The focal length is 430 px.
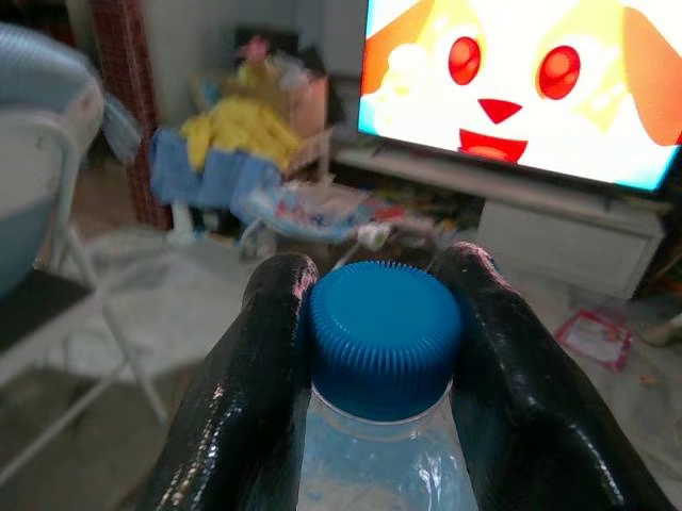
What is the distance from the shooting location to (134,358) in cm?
90.6

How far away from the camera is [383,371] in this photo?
0.226 ft

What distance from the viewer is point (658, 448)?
961mm

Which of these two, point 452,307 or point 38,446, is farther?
point 38,446

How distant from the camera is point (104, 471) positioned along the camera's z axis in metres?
0.88

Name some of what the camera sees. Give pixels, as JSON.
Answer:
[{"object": "TV", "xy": [522, 75]}, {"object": "clear bottle", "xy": [387, 468]}]

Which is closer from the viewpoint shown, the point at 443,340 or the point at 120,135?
the point at 443,340

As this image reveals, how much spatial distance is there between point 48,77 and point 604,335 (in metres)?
1.48

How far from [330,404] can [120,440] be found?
1.05m

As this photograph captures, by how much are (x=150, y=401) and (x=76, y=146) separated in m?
0.57

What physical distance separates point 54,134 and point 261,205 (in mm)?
638

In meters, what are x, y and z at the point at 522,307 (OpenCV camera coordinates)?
(0.031, 0.009, 0.072)

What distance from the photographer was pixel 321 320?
7.5cm

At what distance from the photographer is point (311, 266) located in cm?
8.7

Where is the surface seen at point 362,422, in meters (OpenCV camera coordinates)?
(0.004, 0.031, 0.077)

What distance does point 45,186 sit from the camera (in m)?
0.70

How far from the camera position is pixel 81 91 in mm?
642

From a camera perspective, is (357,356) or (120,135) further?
(120,135)
